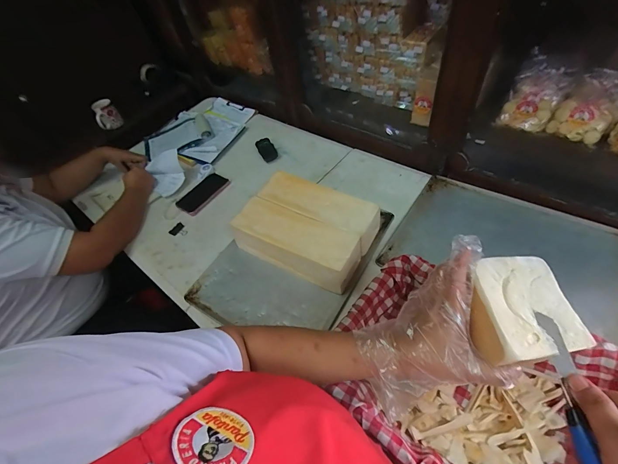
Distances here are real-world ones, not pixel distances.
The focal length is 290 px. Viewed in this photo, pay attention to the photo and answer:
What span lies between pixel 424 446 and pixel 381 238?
0.414 metres

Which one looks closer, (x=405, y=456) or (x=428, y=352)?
(x=428, y=352)

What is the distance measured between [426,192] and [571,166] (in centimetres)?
32.2

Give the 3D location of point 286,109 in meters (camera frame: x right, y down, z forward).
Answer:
(-0.086, -0.462, 1.111)

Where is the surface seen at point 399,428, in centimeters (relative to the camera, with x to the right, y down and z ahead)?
(14.3, 30.8, 46.2)

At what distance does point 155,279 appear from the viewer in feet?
2.281

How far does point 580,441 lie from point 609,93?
2.494 feet

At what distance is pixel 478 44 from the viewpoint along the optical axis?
1.863 feet

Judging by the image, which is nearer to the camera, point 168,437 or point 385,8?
point 168,437

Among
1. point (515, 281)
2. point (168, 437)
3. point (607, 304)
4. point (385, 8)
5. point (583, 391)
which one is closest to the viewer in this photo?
point (168, 437)

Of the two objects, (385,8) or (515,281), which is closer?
(515,281)

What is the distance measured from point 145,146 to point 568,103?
3.982 feet

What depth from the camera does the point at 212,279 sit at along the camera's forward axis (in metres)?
0.691

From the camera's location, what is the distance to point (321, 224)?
0.660 metres

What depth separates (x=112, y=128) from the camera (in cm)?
106.2

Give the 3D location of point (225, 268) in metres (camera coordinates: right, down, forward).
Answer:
(-0.201, 0.087, 0.705)

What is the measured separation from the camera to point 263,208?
689 millimetres

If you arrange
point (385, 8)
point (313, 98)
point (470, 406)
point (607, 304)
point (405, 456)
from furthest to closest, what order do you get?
point (313, 98)
point (385, 8)
point (607, 304)
point (470, 406)
point (405, 456)

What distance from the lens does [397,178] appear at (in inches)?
32.62

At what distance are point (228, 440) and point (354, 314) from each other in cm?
37.1

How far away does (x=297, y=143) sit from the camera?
0.959 metres

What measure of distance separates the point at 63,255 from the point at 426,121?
947 millimetres

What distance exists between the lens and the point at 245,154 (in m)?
0.970
